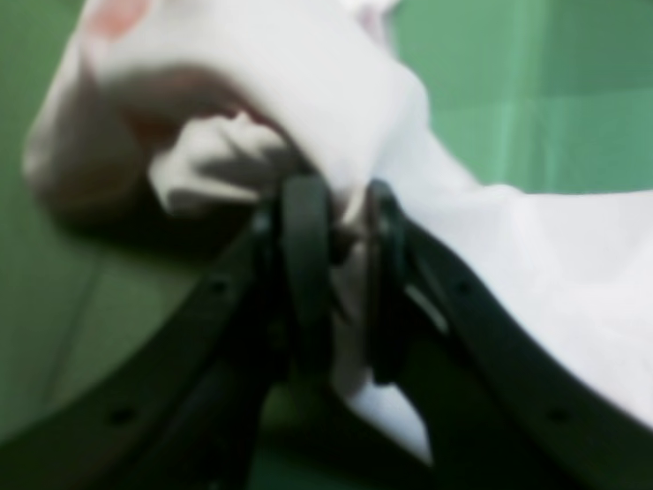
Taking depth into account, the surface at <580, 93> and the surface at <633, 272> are 15.2 cm apart.
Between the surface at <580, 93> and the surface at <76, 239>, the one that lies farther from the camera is the surface at <580, 93>.
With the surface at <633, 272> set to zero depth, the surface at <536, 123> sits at 7.0 cm.
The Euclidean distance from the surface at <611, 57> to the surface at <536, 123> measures 9.8 cm.
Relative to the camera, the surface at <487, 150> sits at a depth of 32.4 cm.
